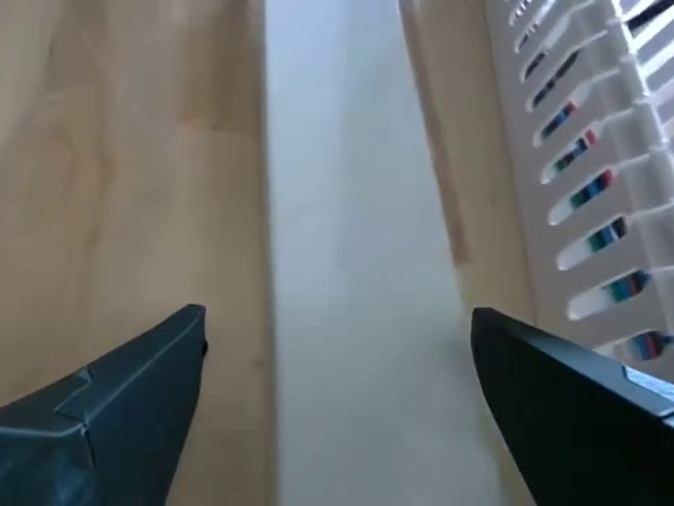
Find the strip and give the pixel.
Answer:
(350, 267)

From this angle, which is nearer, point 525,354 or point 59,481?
point 59,481

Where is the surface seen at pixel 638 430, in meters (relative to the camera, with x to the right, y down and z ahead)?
(0.041, 0.024, 0.064)

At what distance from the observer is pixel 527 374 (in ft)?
0.286

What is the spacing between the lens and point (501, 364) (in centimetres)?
9.5

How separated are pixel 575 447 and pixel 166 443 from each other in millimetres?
69

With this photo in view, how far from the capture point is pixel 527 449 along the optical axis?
88 millimetres

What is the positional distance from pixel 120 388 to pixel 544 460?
73mm

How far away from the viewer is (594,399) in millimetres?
72

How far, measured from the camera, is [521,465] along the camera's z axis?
9.0 cm

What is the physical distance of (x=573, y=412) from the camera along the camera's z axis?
0.249 ft

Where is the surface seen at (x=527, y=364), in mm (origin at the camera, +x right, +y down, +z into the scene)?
(35, 21, 87)

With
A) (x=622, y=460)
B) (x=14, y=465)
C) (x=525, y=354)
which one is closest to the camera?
(x=14, y=465)

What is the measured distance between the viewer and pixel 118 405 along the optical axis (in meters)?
0.062

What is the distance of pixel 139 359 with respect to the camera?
74 millimetres

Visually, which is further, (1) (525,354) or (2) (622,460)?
(1) (525,354)
